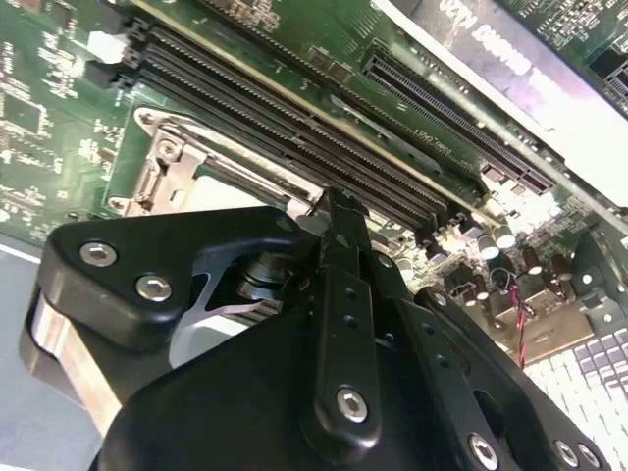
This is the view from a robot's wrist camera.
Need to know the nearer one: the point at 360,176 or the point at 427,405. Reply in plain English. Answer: The point at 427,405 is closer.
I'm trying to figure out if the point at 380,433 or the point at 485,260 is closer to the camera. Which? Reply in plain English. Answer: The point at 380,433 is closer.
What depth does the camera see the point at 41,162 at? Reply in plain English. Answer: It's 6.9 inches away.
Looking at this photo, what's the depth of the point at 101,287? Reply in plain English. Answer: 2.6 inches, roughly.
